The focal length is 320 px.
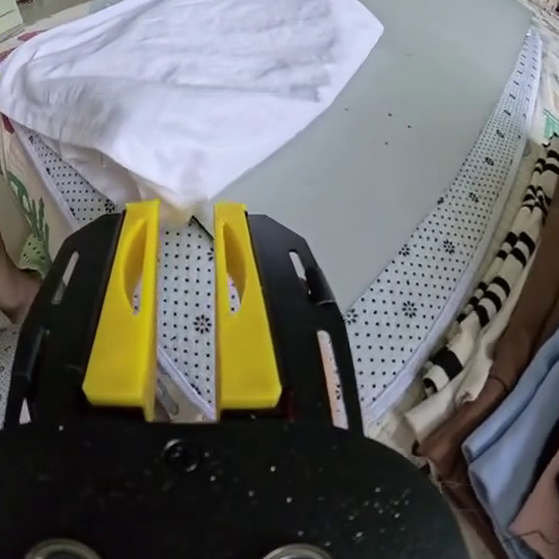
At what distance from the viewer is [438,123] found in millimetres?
273

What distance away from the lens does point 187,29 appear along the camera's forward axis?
0.24 metres

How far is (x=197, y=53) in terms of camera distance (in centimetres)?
22.8

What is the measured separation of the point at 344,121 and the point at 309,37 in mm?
101

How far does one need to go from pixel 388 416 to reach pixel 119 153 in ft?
0.72

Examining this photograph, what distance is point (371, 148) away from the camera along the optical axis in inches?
9.49

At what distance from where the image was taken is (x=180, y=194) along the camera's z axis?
176 millimetres

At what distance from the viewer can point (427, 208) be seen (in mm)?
228

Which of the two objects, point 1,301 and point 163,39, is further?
point 1,301

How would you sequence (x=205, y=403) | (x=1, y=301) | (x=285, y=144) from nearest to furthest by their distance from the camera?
1. (x=205, y=403)
2. (x=285, y=144)
3. (x=1, y=301)

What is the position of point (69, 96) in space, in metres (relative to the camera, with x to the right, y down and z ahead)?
(-0.156, -0.139, 0.181)

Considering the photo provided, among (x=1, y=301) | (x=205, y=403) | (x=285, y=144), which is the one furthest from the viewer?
(x=1, y=301)

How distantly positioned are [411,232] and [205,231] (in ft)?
0.46

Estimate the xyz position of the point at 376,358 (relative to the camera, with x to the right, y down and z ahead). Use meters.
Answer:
(0.055, 0.044, 0.182)

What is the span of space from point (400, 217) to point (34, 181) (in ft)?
1.05

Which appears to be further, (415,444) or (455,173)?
(455,173)

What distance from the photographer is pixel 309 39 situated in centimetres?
25.7

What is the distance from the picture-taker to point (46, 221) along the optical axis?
246 mm

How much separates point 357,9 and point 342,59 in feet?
0.32

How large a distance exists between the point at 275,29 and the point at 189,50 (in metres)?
0.09

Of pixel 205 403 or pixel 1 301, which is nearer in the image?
pixel 205 403

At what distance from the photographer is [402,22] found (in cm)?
37.3

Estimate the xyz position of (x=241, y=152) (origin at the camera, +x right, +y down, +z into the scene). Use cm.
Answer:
(-2.2, -8.3, 19.8)
